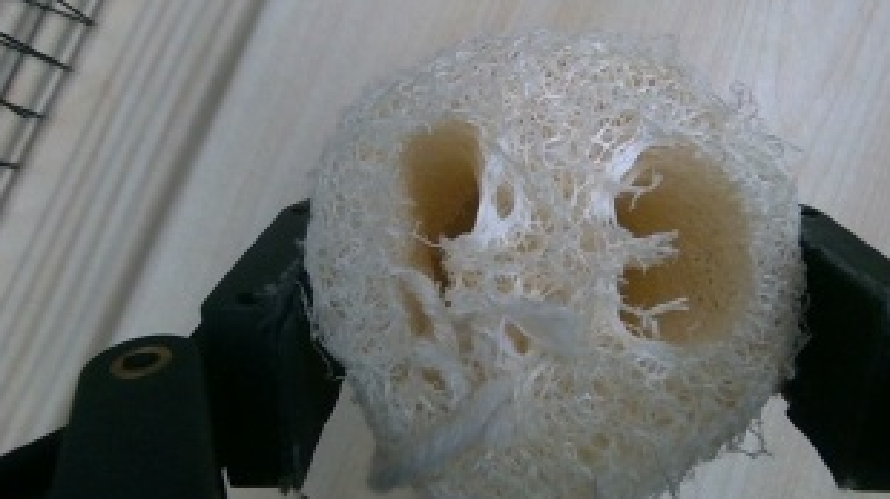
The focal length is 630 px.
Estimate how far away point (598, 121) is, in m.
0.078
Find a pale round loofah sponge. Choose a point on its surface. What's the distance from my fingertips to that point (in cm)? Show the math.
Where the fingertips would meet: at (544, 236), depth ≈ 11.4 cm
Pale round loofah sponge: at (555, 271), depth ≈ 7.4 cm
Forward = object depth − fingertip depth = 7.4 − 11.4 = -4.0 cm
Right of the fingertips ≈ -0.2 cm
Down from the fingertips ≈ 0.1 cm
Distance = √(forward² + right² + down²) = √((-4.0)² + (-0.2)² + 0.1²) = 4.0 cm
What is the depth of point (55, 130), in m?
0.155
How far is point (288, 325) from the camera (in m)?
0.072
